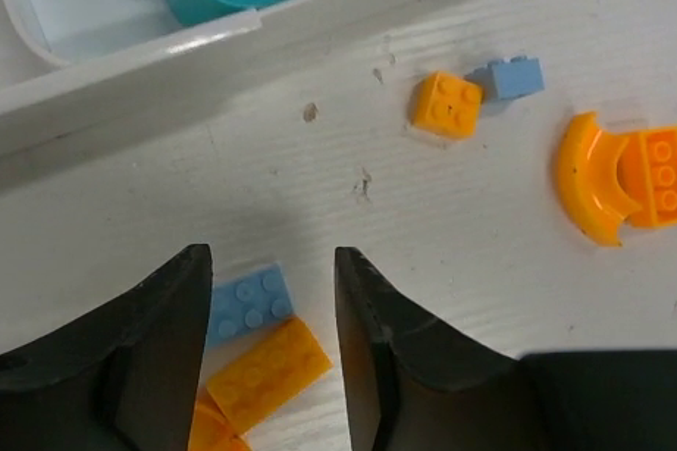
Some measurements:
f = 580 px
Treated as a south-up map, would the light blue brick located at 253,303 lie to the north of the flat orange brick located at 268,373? no
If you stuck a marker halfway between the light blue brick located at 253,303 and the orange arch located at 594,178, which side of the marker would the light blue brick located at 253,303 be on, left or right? left
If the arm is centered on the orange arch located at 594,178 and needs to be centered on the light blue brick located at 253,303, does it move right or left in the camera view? left
